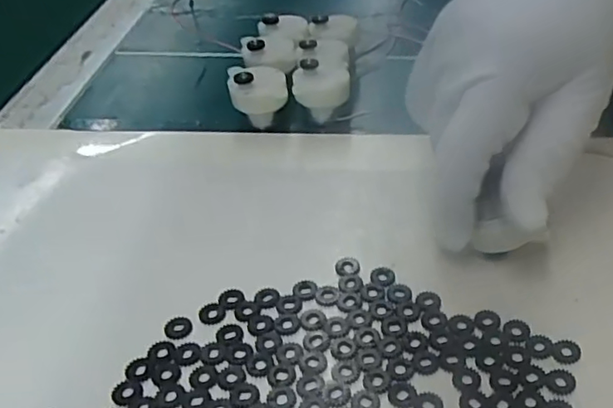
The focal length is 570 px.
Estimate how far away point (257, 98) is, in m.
0.310
